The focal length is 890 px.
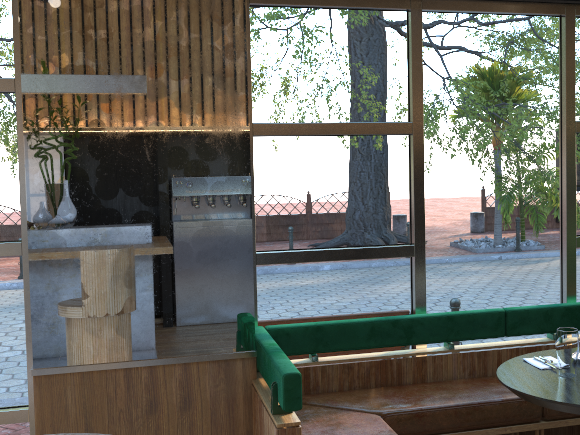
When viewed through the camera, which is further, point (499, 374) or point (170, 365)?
point (170, 365)

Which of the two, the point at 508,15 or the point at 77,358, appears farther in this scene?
the point at 508,15

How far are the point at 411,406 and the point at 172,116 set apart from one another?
1.86 meters

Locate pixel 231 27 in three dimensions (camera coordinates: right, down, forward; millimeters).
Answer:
(-281, -926, 4395)

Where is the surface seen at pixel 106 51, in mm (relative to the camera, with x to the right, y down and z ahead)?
(-849, -777, 4306)

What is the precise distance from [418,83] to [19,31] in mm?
2074

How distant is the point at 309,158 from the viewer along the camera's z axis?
16.2 feet

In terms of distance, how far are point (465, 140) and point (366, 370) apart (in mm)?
1441

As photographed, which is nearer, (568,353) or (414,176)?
(568,353)

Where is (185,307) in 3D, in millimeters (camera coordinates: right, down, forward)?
(-500, 438, 4447)

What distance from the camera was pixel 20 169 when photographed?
464cm

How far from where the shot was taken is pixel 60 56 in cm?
427

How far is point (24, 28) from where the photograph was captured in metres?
4.24

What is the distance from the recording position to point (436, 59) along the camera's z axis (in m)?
5.04

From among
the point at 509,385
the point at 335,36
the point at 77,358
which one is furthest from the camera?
the point at 335,36

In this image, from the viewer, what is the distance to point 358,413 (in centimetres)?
440

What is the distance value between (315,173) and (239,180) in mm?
643

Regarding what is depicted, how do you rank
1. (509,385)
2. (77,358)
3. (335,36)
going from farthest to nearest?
1. (335,36)
2. (77,358)
3. (509,385)

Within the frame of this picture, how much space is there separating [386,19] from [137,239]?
1.85 metres

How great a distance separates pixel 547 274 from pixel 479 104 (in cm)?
112

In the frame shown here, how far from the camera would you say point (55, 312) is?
4.35 meters

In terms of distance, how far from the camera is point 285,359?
4.01 m

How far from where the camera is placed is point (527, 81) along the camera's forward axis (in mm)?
5145
